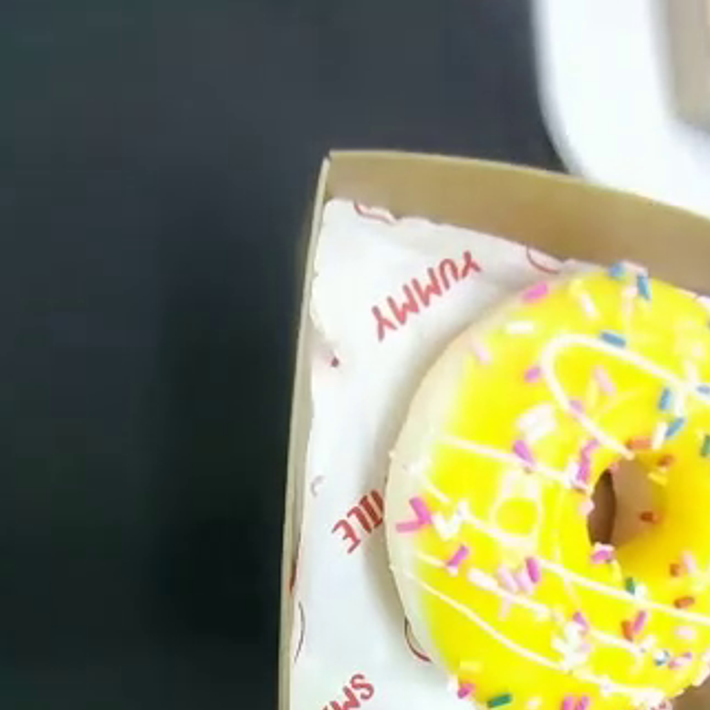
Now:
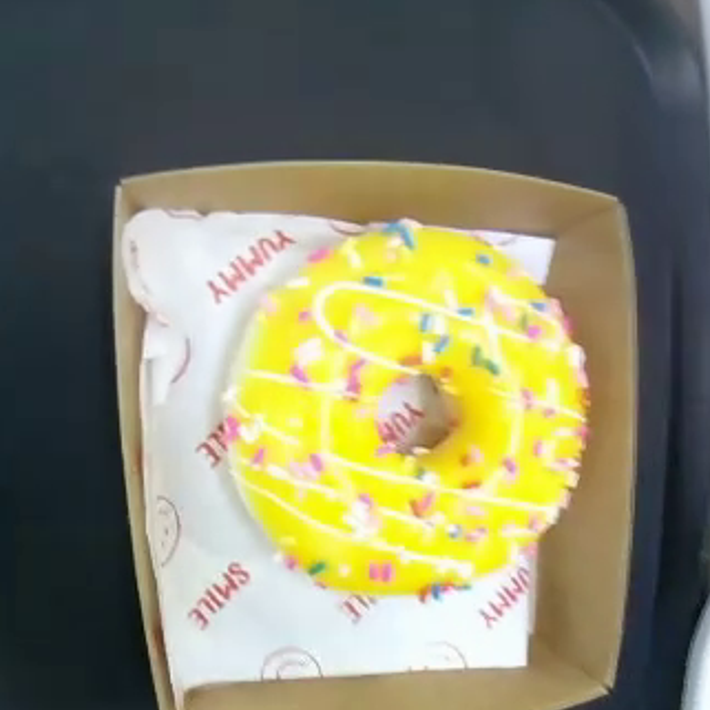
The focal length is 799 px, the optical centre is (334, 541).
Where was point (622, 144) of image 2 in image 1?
[446, 65]
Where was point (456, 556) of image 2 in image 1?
moved
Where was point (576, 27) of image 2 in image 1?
out of view
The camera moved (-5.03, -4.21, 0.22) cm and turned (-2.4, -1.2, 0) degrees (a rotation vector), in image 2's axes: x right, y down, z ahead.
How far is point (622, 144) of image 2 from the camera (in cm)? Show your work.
Same point in image 1: (446, 65)
Lens distortion: too large to triangulate
Estimated depth ≈ 22.4 cm
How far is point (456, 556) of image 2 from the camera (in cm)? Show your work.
Same point in image 1: it moved, so can't triangulate
Estimated depth ≈ 19.4 cm
